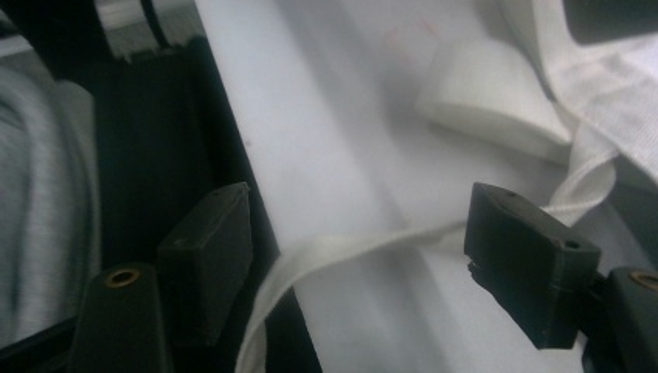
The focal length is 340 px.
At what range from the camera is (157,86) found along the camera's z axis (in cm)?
23.9

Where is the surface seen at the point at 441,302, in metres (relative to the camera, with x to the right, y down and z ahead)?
(0.042, 0.043, 0.125)

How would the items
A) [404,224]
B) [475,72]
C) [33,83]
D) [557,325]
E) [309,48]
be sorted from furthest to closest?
[33,83]
[309,48]
[404,224]
[475,72]
[557,325]

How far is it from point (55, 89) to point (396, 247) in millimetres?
273

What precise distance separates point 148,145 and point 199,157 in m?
0.034

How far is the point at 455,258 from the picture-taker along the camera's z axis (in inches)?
5.15

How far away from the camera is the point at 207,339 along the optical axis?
70 millimetres

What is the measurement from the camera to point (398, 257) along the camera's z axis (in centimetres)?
13.1

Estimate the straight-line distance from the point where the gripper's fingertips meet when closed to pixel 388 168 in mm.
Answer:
39

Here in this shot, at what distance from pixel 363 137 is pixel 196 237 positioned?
3.77 inches

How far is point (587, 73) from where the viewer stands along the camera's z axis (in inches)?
5.43

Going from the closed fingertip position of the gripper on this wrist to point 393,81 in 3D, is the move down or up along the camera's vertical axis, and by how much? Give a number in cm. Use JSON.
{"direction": "up", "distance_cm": 5.6}

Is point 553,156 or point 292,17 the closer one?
point 553,156

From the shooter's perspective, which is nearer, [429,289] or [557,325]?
[557,325]

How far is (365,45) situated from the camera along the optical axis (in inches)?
6.63

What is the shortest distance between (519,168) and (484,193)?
0.068m

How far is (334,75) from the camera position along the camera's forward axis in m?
0.161

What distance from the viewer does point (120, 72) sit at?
0.809 ft

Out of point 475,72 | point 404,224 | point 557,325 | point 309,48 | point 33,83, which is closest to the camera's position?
point 557,325

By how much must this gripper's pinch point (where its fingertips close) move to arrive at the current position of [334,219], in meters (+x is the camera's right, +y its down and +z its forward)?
(-0.006, 0.007, 0.024)

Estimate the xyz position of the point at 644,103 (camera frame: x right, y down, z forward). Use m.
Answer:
(0.117, -0.030, 0.124)

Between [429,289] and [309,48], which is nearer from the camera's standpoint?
[429,289]

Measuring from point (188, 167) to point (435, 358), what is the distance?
17.7cm

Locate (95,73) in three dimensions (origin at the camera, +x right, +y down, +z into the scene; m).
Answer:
(-0.173, -0.083, 0.249)

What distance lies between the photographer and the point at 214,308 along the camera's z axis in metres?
0.072

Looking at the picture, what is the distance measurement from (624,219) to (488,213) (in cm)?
9.4

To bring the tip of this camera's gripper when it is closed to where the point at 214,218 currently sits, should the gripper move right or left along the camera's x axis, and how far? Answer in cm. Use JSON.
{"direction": "left", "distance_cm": 3.5}
